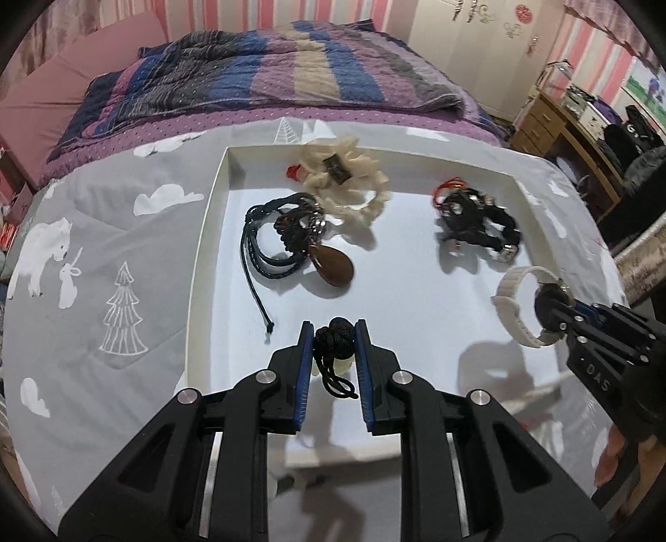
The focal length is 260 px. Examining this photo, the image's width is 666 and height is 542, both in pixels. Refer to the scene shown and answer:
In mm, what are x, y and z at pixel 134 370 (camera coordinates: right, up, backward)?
(-146, -76, -136)

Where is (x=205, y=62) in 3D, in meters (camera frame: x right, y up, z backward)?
(-0.665, 1.059, -0.899)

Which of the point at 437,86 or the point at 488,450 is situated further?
the point at 437,86

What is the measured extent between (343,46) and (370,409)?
168.1 cm

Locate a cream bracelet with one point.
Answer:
[354, 184]

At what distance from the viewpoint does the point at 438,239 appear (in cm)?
22.2

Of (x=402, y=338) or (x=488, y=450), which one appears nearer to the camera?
(x=488, y=450)

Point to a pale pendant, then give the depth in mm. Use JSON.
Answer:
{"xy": [335, 346], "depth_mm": 117}

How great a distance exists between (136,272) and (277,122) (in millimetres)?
230

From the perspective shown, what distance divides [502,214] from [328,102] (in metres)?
0.773

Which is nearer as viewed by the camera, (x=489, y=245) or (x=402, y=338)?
(x=402, y=338)

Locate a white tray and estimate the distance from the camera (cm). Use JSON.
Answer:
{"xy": [217, 196], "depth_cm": 18.6}

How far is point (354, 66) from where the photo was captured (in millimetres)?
917

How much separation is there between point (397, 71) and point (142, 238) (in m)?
1.273

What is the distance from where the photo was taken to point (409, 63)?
1056 millimetres

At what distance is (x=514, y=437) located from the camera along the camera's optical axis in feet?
0.151

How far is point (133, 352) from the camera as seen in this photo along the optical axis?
0.142 meters

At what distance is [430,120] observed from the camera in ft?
2.720

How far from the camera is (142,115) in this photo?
2.183ft

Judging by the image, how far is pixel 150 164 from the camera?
224 mm
